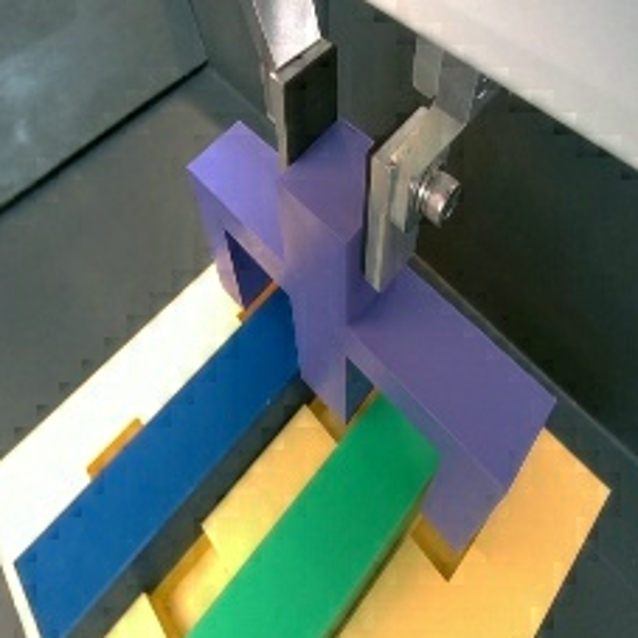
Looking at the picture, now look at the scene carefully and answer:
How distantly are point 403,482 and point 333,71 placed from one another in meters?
0.123

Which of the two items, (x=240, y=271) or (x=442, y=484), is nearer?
(x=442, y=484)

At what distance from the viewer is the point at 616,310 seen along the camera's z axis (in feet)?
0.797

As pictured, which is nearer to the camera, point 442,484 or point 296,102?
point 296,102

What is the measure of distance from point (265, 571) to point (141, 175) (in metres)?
0.325

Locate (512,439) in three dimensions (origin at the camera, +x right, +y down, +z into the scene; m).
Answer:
(0.061, 0.028, 0.137)

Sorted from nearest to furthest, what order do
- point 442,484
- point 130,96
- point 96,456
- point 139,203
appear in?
point 442,484 → point 96,456 → point 139,203 → point 130,96

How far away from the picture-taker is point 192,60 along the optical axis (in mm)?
463

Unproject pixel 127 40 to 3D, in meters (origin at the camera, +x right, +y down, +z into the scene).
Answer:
(-0.192, -0.210, 0.436)

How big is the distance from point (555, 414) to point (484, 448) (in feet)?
0.581

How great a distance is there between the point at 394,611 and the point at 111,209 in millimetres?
340

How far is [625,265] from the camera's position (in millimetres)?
230

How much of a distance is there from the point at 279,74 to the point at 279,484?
0.148 metres

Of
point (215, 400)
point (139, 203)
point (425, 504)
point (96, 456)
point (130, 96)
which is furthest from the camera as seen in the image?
point (130, 96)

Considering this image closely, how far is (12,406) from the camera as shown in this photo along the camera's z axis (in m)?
0.311

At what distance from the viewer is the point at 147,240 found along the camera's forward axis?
370 mm

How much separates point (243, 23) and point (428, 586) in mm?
366

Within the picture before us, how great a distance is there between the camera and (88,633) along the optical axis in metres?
0.185

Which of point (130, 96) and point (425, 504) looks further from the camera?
point (130, 96)

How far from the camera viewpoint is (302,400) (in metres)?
0.233

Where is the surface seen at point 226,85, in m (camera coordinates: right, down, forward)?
(-0.097, -0.183, 0.456)

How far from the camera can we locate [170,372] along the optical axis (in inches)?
9.96

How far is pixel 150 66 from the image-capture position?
445mm
